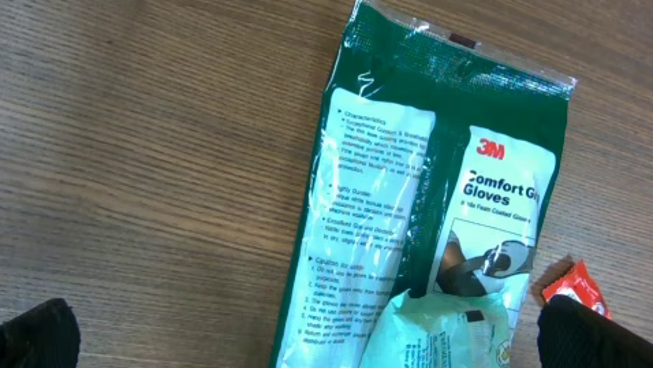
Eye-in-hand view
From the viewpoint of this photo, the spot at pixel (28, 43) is 6.8 inches away.
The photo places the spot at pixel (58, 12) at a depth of 6.9 inches.
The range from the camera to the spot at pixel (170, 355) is 7.7 inches.
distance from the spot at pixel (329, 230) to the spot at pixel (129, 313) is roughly 3.7 inches
